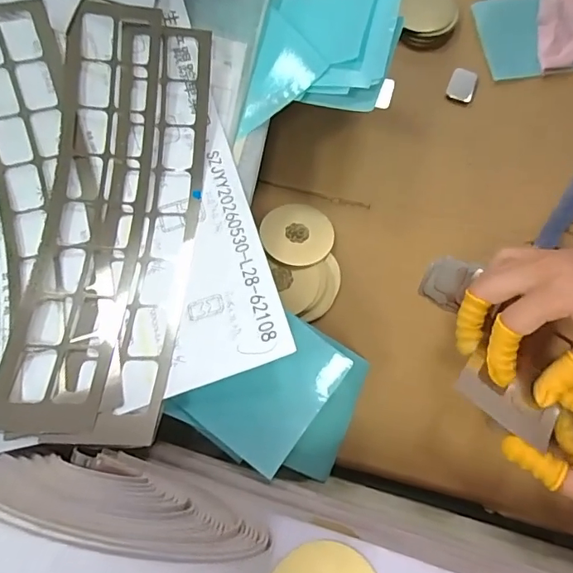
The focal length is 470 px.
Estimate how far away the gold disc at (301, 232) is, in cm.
39.4
